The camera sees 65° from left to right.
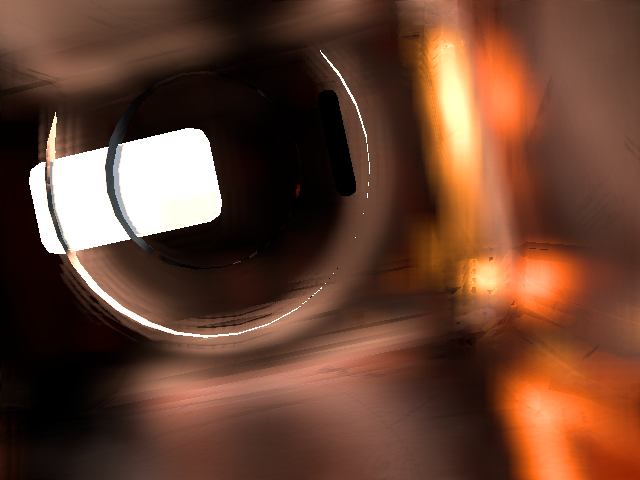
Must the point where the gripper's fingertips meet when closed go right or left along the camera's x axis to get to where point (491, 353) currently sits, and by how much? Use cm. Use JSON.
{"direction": "right", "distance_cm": 1.8}

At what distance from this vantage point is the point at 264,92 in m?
0.062

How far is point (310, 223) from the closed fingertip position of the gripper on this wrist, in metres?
0.098

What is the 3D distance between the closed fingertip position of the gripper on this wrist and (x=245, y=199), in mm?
98

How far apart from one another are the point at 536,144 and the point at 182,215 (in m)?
0.041

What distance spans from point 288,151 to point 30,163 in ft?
0.111

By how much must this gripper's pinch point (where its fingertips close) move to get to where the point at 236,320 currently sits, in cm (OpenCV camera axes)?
(-0.8, -0.2, -9.7)

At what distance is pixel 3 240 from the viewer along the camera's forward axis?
6.4cm

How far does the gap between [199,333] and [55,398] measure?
0.062 ft

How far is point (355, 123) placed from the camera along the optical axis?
62mm

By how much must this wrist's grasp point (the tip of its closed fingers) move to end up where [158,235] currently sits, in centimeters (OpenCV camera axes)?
(-1.8, -1.2, -9.5)

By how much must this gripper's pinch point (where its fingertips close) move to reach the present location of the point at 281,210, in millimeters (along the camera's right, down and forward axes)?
(-2, -15, -96)

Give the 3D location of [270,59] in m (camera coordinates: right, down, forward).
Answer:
(-0.006, -0.022, 0.060)

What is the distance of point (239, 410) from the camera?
0.045 meters

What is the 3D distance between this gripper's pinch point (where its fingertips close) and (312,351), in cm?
10.1

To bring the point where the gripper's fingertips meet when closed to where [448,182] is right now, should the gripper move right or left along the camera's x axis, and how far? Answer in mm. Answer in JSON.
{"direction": "right", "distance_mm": 18}

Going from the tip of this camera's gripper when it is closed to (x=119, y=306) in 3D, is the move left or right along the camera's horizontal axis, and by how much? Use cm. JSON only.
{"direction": "left", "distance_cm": 2.3}
